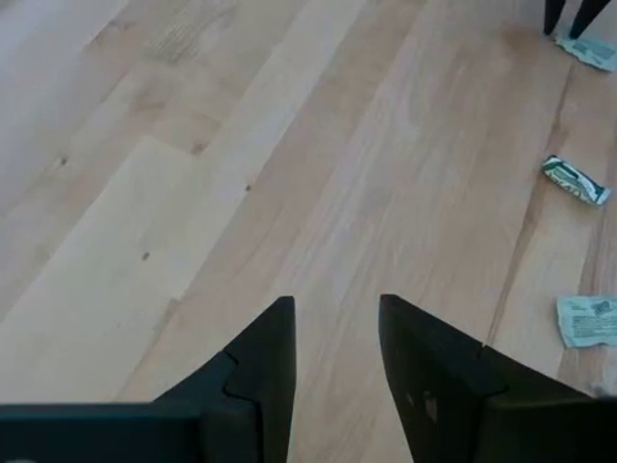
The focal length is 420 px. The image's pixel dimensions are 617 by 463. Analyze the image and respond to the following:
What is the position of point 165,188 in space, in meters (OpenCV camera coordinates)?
(-0.103, -0.031, 0.295)

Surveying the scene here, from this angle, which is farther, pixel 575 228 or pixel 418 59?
pixel 418 59

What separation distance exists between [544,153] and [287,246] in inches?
8.46

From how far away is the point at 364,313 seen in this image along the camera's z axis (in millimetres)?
270

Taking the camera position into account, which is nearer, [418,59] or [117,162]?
[117,162]

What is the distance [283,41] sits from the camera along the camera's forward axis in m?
0.356

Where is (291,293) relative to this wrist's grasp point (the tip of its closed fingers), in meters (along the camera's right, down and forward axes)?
(-0.018, 0.020, 0.162)

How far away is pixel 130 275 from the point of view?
0.269 m

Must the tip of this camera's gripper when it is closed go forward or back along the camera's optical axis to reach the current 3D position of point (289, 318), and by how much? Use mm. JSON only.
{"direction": "back", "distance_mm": 17}

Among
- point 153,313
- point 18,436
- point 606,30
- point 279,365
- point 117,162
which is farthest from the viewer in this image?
point 606,30

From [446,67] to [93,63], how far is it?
0.294 metres

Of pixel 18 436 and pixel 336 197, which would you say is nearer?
pixel 18 436

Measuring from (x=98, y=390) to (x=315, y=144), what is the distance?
0.220 m

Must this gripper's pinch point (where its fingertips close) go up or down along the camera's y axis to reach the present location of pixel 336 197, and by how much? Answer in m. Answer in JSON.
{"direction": "up", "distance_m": 0.045}

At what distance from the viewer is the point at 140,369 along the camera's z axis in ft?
0.814

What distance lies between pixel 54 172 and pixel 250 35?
0.194 meters

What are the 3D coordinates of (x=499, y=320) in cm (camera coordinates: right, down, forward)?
(12.4, 5.8, 27.4)

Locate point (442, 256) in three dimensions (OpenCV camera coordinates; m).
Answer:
(0.092, 0.017, 0.289)

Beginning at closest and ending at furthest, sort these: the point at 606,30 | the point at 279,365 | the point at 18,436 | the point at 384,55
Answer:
the point at 18,436
the point at 279,365
the point at 384,55
the point at 606,30

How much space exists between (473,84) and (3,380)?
0.400 meters

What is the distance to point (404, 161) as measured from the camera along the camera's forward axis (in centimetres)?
31.7

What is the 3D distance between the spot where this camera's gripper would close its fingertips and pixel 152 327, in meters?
0.186

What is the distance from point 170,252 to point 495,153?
253mm

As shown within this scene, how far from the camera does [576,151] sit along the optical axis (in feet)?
1.087

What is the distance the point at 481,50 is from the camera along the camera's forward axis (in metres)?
0.367

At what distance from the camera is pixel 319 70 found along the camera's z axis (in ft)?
1.136

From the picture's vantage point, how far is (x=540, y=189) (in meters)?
0.315
